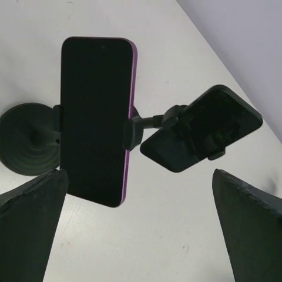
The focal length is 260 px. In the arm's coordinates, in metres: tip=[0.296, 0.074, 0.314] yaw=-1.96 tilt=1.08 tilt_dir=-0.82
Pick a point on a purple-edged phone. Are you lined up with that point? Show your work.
Purple-edged phone: at (96, 120)
Going straight down, the gripper lands at: (18, 163)
Gap right in the image ≈ 0.017 m
Gap up in the image ≈ 0.042 m
Image right, in the arm's axes = (cos(yaw), sin(yaw)) = (cos(-1.96), sin(-1.96)) = (-0.379, -0.925)
Image up, in the arm's axes = (-sin(yaw), cos(yaw)) = (0.925, -0.379)
Move = gap right × image right + gap up × image up = 0.017 × (-0.379, -0.925) + 0.042 × (0.925, -0.379) = (0.032, -0.032) m
Goal = tip + move = (0.296, 0.074) + (0.032, -0.032) = (0.328, 0.042) m
Distance to move = √(0.032² + (-0.032)²) = 0.045 m
Lined up (within 0.02 m)? 0.045 ≥ 0.02, so no
